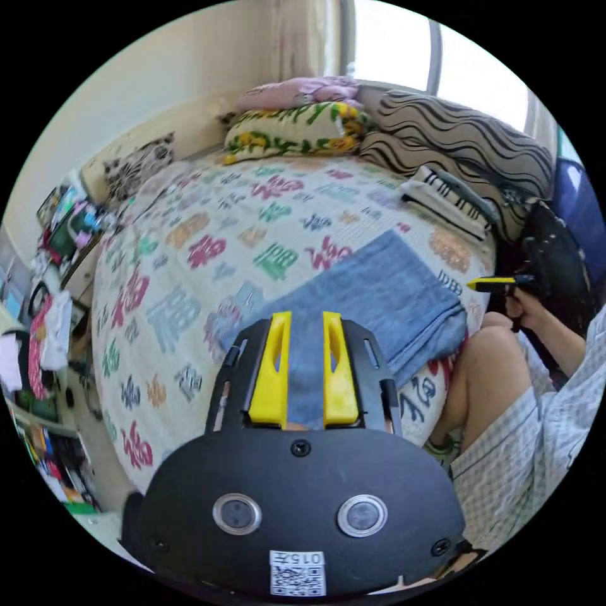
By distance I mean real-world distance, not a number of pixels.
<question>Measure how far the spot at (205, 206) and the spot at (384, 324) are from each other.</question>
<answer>about 73.5 centimetres</answer>
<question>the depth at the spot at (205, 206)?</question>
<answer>about 56.2 centimetres</answer>
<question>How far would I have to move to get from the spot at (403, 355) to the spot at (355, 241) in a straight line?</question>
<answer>about 30.2 centimetres</answer>
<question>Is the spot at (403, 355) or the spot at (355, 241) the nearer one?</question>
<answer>the spot at (403, 355)</answer>
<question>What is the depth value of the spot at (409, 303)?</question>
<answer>about 33.0 centimetres</answer>
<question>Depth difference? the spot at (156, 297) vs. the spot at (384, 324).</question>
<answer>about 6.6 centimetres</answer>
